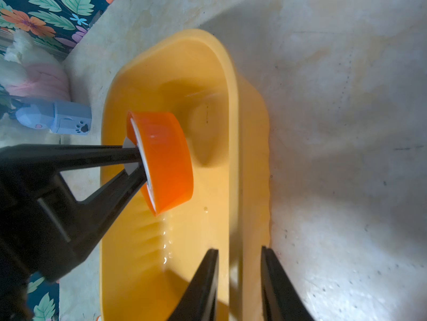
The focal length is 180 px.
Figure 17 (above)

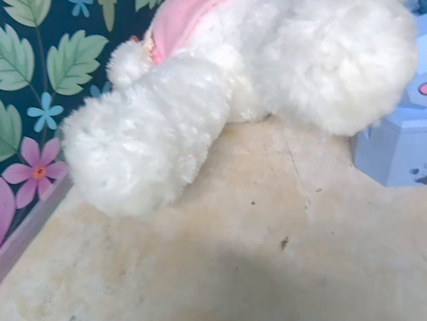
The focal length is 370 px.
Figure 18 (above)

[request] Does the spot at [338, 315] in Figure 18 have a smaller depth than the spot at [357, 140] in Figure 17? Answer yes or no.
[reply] No
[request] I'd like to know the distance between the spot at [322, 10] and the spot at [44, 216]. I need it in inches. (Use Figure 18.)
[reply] Around 9.3 inches
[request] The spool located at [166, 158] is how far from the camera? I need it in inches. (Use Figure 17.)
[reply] Around 5.1 inches
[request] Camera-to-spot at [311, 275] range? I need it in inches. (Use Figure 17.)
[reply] Around 4.8 inches
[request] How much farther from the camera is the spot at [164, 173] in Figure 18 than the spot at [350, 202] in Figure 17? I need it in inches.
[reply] 3.3 inches
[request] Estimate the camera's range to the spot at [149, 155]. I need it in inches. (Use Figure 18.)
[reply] Around 7.2 inches
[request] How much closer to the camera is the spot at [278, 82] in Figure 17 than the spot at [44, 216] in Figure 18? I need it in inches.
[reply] 5.7 inches
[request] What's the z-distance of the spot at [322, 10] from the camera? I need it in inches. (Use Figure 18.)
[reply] Around 5.7 inches
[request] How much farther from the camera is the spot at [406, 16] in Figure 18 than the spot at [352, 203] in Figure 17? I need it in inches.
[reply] 1.4 inches
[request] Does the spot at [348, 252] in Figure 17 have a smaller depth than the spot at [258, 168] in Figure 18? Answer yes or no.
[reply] Yes
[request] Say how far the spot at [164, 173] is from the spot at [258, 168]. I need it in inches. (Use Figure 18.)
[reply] Around 3.5 inches
